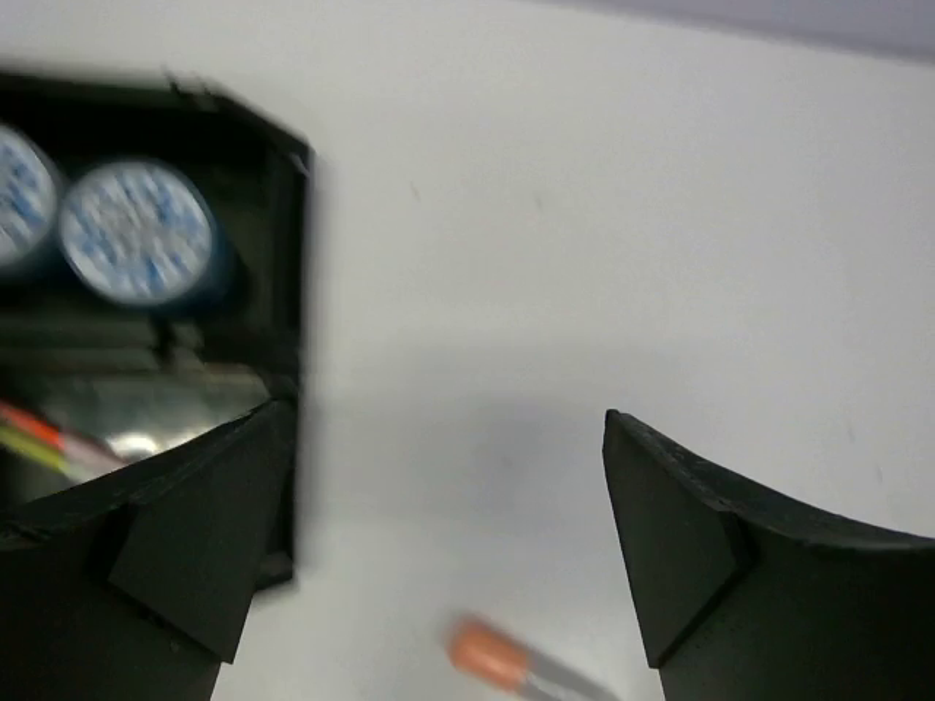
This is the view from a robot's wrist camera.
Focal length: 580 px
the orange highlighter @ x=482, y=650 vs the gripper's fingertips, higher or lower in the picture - Lower.
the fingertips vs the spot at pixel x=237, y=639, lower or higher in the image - Higher.
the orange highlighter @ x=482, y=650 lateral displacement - 1.5 cm right.
